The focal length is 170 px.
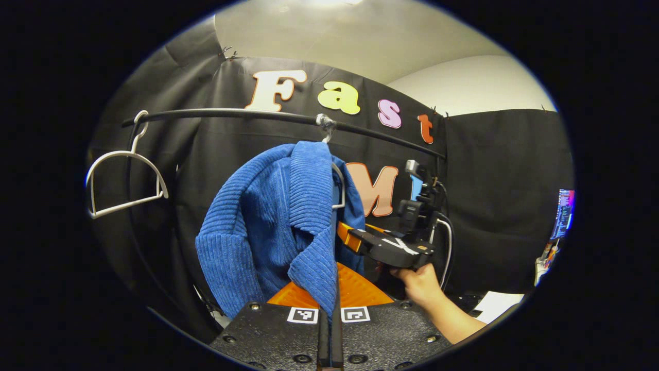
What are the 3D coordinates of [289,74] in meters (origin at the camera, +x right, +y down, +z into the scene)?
(-0.198, -0.625, 0.615)

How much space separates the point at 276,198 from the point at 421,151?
1.510ft

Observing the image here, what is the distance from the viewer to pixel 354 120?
2.468 feet

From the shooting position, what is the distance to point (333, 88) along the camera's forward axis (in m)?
0.699

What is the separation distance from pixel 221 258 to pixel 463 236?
1.122m

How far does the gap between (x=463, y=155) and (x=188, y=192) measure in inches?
60.79

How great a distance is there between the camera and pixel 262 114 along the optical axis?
23.1 cm

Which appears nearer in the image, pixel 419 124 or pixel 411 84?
pixel 419 124

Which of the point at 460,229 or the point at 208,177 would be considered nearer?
the point at 208,177

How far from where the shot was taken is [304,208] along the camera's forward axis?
13.8 cm

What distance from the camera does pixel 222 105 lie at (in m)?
0.542

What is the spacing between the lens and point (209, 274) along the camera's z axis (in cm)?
8.2

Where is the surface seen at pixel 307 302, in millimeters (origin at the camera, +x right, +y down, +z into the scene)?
(-13, 78, 74)

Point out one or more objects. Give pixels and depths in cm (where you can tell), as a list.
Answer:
- black rail [231,114]: 21.0 cm
- empty white hanger [121,180]
- blue corduroy jacket [280,216]

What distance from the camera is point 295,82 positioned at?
633mm

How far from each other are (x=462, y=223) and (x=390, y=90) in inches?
41.19

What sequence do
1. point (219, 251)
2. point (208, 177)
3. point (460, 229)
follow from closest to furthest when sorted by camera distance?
point (219, 251)
point (208, 177)
point (460, 229)

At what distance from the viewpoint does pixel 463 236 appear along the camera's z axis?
710 millimetres
